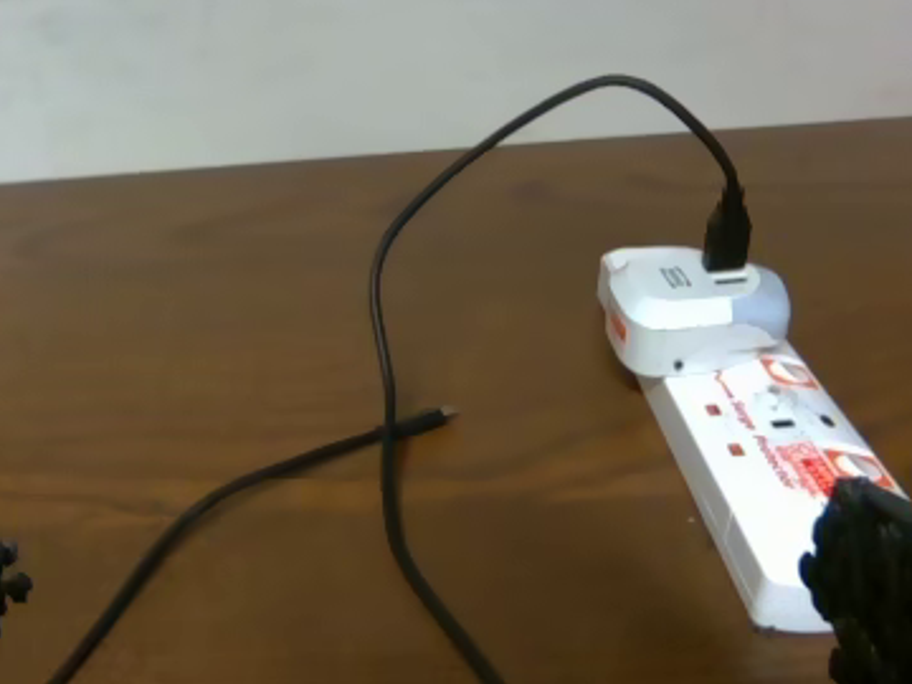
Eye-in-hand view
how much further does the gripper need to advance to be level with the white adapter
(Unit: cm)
Roughly 22.1 centimeters.
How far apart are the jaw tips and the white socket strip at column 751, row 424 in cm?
Roughly 25.1 centimeters.
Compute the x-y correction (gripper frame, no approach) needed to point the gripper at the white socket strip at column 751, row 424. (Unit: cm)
Right by 13.8 centimeters, down by 10.3 centimeters.
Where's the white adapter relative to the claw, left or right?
Right.
